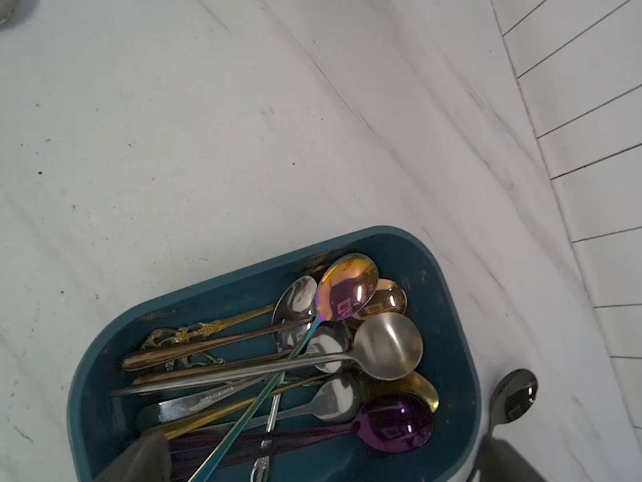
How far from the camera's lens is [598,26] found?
0.414 m

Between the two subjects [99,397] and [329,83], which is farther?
[329,83]

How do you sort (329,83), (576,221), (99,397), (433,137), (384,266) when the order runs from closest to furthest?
(99,397) < (384,266) < (329,83) < (433,137) < (576,221)

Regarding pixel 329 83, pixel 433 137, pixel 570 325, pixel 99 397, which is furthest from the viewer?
pixel 570 325

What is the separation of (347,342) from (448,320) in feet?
0.253

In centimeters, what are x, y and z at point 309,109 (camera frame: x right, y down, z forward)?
(-1.0, -11.0, 35.0)

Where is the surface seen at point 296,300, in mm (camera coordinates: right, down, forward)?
(-18, 41, 288)

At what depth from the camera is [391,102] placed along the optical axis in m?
0.390

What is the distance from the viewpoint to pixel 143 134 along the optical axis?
0.946 feet

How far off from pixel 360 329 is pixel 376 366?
0.026 m

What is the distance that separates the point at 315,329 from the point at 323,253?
0.212 feet

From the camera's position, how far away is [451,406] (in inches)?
11.69

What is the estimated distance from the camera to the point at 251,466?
0.271 meters

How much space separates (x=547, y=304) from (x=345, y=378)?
26.1 centimetres

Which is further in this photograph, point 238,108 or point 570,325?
point 570,325

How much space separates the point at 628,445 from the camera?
0.430 meters

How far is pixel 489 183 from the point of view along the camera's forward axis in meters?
0.424

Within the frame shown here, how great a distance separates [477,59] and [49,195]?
447mm

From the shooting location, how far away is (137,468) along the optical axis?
80mm

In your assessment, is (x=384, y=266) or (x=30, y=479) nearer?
(x=30, y=479)

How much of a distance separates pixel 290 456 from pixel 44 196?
237mm

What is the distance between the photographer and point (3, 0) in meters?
0.261

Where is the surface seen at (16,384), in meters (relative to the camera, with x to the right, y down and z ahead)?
(-0.181, 0.079, 0.232)
